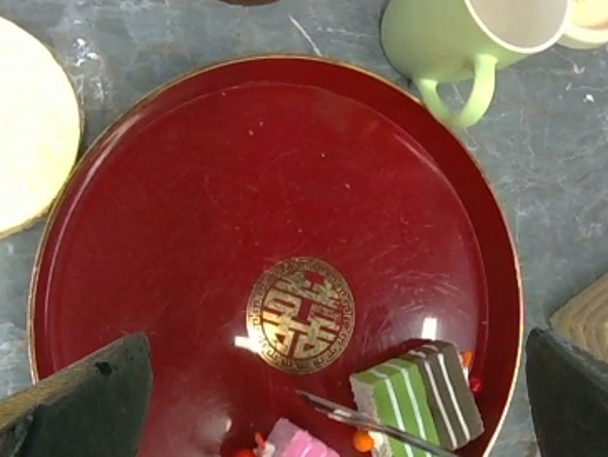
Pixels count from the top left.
estimated depth of the spot at pixel (85, 175) = 33.8 centimeters
viewer distance to the spot at pixel (150, 130) = 36.7 centimeters
distance from camera to the spot at pixel (487, 7) = 40.4 centimeters
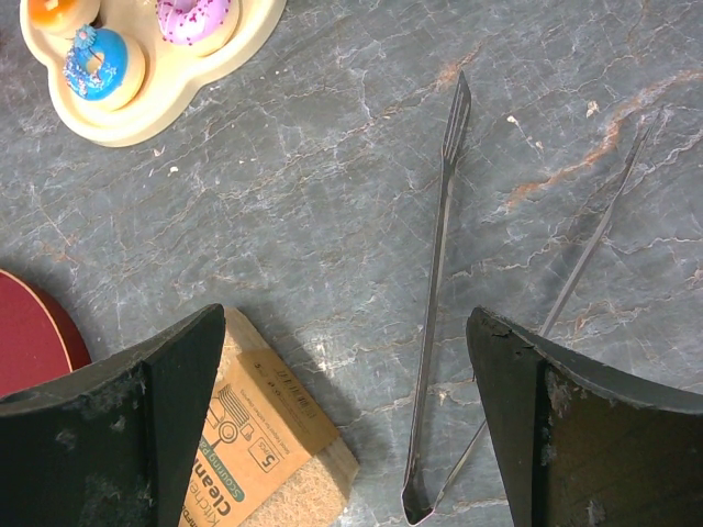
estimated depth of the spot at pixel (187, 249) = 34.7 centimeters
viewer distance to the spot at pixel (548, 113) = 27.9 centimeters
distance from camera to the spot at pixel (321, 79) = 33.2 centimeters
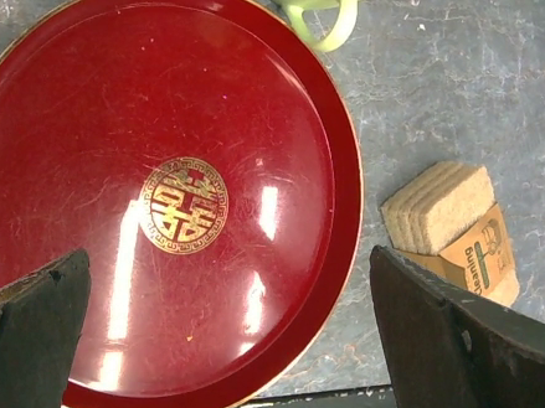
estimated depth of the spot at pixel (282, 175) = 39.4 centimeters
viewer distance to the spot at pixel (246, 127) = 37.2 centimeters
distance from camera to the spot at pixel (216, 235) = 36.4 centimeters
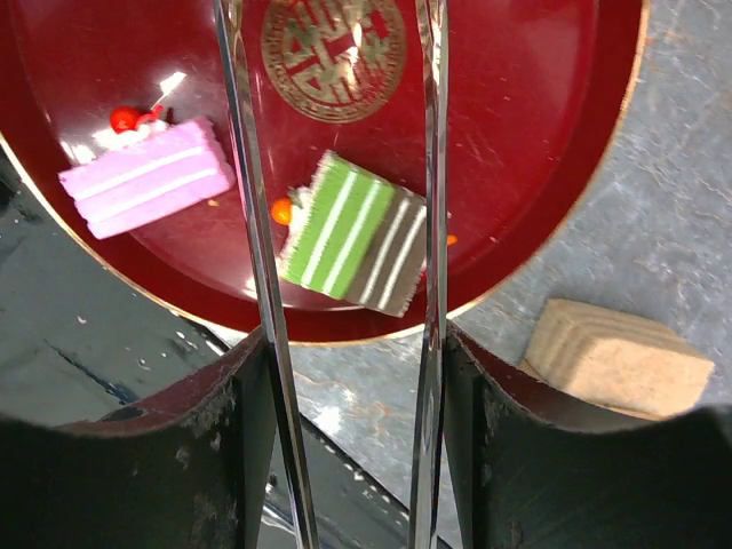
estimated depth of the spot at pixel (341, 129) = 23.1 centimeters
viewer distance to the spot at pixel (112, 353) = 25.1 centimeters
distance from camera to the spot at pixel (360, 159) = 23.8 centimeters
